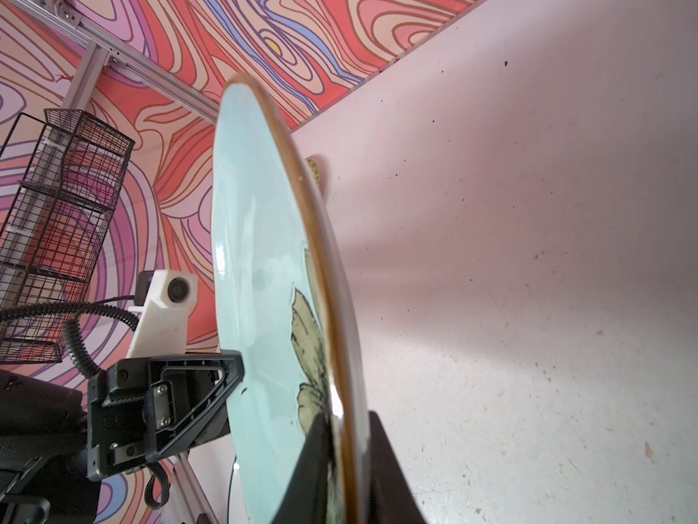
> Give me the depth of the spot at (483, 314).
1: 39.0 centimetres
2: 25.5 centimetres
2
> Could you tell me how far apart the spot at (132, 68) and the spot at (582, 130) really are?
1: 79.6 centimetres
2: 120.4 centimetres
1
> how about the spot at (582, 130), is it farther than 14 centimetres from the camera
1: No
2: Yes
2
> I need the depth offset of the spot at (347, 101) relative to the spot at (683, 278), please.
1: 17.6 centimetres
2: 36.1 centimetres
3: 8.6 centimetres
2
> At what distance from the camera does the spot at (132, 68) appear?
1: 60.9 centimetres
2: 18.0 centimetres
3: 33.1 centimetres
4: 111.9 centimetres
1
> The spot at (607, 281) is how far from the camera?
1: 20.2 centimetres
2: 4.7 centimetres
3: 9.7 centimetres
1
